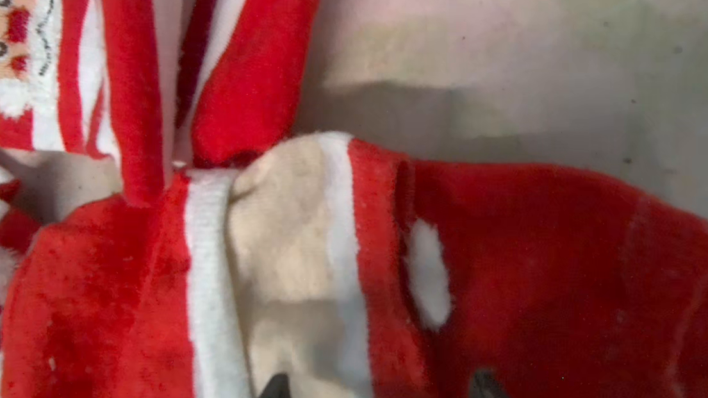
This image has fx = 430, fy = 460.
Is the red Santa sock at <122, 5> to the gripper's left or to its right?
left
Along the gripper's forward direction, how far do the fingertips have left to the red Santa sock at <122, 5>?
39 mm
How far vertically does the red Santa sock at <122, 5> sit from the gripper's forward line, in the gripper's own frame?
up 70 mm
